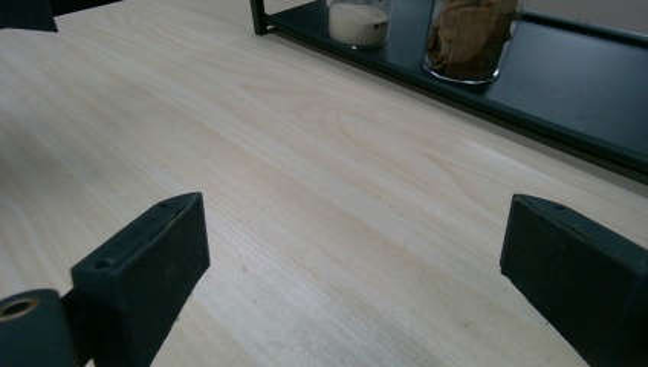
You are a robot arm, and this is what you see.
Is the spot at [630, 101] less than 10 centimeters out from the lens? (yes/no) no
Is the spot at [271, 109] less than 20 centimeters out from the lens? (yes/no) no
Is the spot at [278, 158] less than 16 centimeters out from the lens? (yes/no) no
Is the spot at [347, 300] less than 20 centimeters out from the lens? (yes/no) yes
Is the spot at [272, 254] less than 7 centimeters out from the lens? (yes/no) no
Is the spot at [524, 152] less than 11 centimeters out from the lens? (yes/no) no
